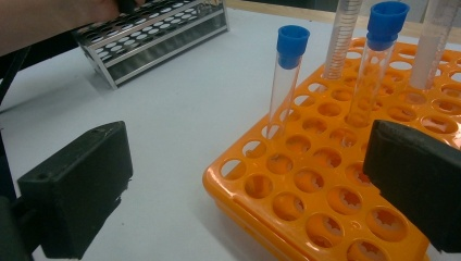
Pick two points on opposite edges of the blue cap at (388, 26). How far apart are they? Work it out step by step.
True size ≈ 1.5 cm
Opposite edges: (370, 19), (399, 31)
Size in pixels = √((399 − 370)² + (31 − 19)²) = 31 px
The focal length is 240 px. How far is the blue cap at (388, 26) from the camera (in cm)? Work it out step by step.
Depth = focal length × true size ÷ size in pixels = 240 × 1.5 ÷ 31 = 11.6 cm
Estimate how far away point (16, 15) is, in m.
0.263
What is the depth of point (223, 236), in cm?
18.1
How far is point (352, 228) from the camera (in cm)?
12.3
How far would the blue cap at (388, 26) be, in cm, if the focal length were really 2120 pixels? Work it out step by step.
Depth = focal length × true size ÷ size in pixels = 2120 × 1.5 ÷ 31 = 102.6 cm
